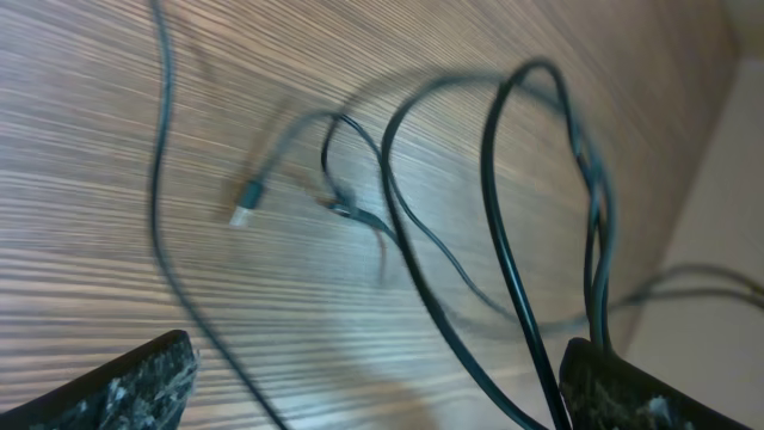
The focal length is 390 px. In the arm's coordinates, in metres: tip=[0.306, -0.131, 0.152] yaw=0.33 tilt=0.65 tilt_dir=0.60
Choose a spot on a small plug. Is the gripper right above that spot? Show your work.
Small plug: pixel (256, 189)
Spot straight below the gripper: (210, 205)
Offset right in the image ~ 0.027 m
Offset up in the image ~ 0.007 m
Image right, in the arm's axes = (cos(yaw), sin(yaw)) = (cos(0.33), sin(0.33)) = (0.946, 0.324)
Image up, in the arm's axes = (-sin(yaw), cos(yaw)) = (-0.324, 0.946)
Move = offset right * image right + offset up * image up = 0.027 * (0.946, 0.324) + 0.007 * (-0.324, 0.946) = (0.023, 0.015) m
Goal = tip + move = (0.306, -0.131) + (0.023, 0.015) = (0.329, -0.116) m
Length of the move = sqrt(0.023**2 + 0.015**2) = 0.027 m
Lined up (within 0.02 m)? 0.027 >= 0.02, so no
